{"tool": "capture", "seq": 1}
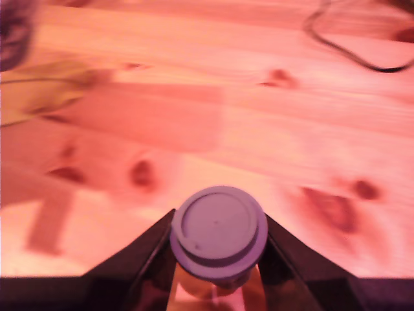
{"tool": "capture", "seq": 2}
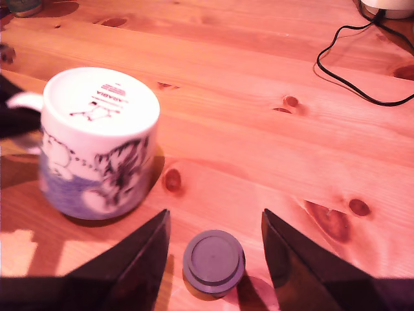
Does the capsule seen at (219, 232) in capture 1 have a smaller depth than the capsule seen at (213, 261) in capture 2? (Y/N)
Y
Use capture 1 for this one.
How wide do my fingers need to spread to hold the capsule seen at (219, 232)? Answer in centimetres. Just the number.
3.4
